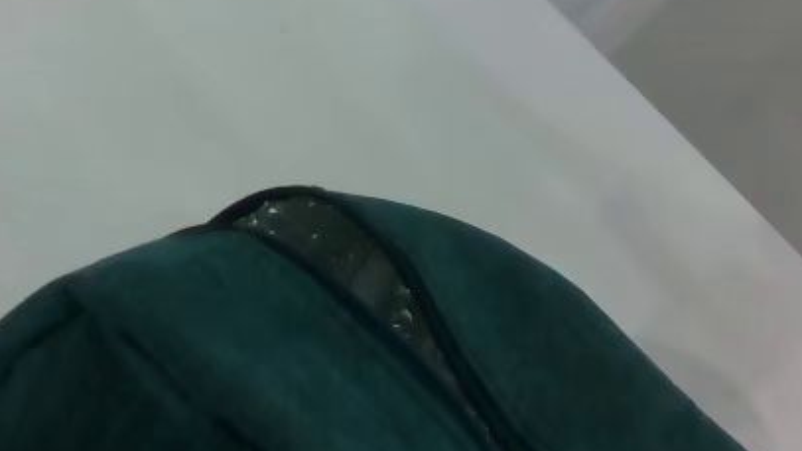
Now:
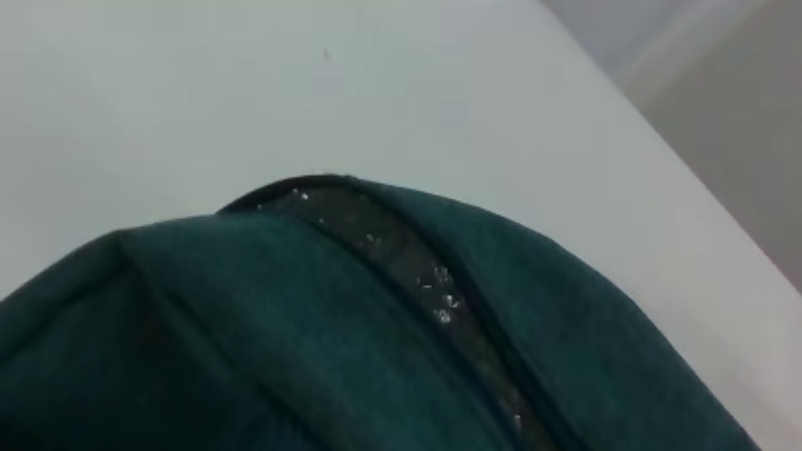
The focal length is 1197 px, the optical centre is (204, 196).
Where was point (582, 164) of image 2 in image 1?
[550, 117]
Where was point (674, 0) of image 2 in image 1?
out of view
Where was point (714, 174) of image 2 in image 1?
[690, 111]
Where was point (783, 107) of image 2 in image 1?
[754, 40]
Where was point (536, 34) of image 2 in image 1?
out of view
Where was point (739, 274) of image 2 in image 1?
[714, 216]
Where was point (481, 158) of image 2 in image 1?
[447, 120]
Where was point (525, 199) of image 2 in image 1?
[493, 158]
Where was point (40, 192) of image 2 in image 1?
out of view
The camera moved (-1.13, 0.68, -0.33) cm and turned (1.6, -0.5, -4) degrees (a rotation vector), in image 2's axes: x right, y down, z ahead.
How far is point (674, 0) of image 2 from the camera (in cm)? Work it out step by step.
In image 1: out of view, so can't triangulate
Estimated depth ~ 116.8 cm
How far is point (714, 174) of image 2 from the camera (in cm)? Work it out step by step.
In image 1: (690, 111)
Lens distortion: small
Corrected for the turn = (690, 111) rotated by (-1.6, 0.5, 4) degrees = (705, 179)
Parallax in x = 705 - 714 = -9 px, too small to triangulate
Estimated depth ~ 151.9 cm
